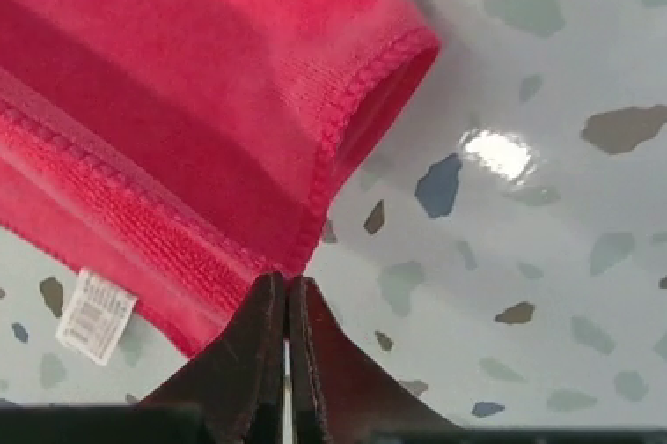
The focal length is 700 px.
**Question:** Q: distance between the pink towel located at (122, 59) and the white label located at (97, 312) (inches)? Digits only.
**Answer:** 4.4

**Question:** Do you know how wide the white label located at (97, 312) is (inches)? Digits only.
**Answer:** 1.0

